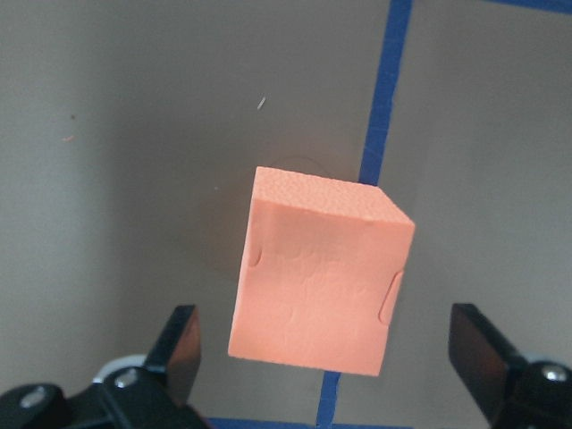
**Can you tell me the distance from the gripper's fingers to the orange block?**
Something like 3.2 centimeters.

